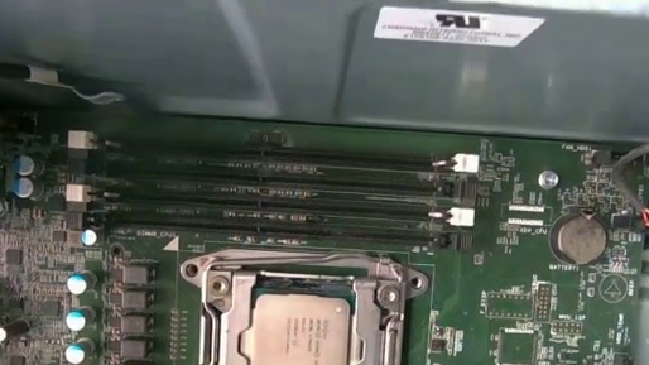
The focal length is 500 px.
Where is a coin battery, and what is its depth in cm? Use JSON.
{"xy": [578, 236], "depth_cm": 20.8}
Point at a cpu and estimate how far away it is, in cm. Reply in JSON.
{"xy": [298, 339], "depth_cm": 20.7}
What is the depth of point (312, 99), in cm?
17.0
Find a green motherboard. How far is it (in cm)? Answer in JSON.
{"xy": [517, 322], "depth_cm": 21.7}
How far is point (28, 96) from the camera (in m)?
0.190
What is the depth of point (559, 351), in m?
0.218
